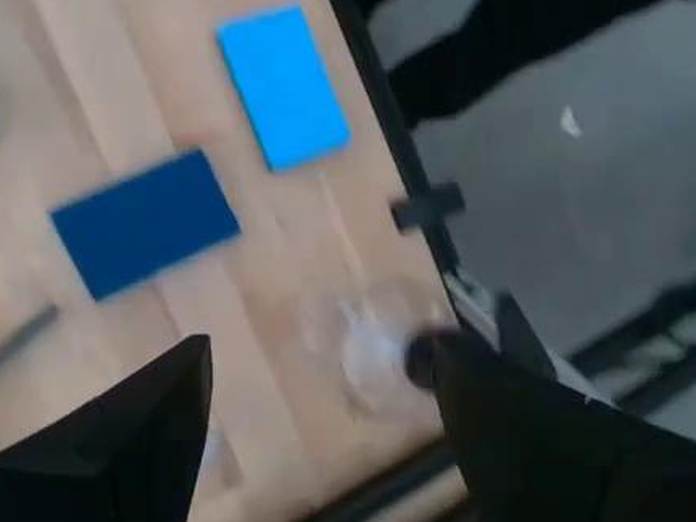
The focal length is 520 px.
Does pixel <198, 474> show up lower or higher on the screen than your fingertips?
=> lower
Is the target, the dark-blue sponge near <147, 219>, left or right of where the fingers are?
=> left
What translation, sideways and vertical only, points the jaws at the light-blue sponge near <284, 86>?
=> 0.8 centimetres to the left, then 5.3 centimetres up
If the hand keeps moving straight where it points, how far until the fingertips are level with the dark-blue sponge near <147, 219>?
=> approximately 22.8 centimetres
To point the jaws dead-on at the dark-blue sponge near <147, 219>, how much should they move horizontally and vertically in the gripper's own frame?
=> 9.6 centimetres to the left, then 2.8 centimetres down
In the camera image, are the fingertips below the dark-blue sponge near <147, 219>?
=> yes
